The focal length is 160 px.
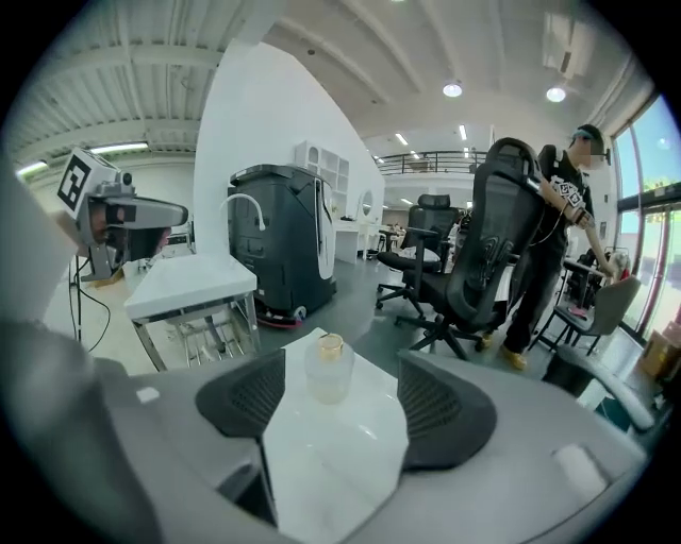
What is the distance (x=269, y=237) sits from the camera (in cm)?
86.6

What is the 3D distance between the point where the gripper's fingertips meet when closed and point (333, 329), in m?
1.03

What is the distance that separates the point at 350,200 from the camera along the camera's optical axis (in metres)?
2.88

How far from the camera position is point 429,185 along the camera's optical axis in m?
4.41

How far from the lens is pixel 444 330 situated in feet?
2.72

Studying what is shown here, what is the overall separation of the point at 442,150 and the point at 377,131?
2497 mm

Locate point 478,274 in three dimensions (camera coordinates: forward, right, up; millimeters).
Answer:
(546, 579, -11)

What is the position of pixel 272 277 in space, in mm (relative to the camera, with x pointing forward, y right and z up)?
(931, -407, -36)

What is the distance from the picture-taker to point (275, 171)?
0.73 m

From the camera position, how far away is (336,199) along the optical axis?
8.495ft

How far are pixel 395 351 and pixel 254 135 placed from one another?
7.609 feet

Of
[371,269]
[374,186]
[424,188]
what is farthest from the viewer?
[424,188]

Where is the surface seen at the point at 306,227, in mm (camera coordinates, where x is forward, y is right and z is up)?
(995, -211, 283)

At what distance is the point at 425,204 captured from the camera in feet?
4.84

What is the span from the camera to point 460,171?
3.85 m

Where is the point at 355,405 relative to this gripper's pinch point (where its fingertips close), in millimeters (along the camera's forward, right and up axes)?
(143, 37, -199)

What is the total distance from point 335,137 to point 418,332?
10.088ft

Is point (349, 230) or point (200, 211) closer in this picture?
point (200, 211)

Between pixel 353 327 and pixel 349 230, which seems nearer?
pixel 353 327

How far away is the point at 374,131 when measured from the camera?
4792 mm

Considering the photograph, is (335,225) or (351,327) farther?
(335,225)

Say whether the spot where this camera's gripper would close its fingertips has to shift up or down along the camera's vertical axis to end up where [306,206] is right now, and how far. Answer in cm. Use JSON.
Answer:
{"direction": "up", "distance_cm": 46.3}

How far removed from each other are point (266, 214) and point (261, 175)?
0.23 m

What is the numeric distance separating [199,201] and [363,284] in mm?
1770

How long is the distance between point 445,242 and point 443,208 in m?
0.61

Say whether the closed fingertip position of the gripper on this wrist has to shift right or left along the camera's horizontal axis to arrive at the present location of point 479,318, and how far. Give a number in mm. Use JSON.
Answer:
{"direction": "right", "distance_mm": 590}

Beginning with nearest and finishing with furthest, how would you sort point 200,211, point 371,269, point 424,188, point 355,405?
point 355,405 < point 200,211 < point 371,269 < point 424,188
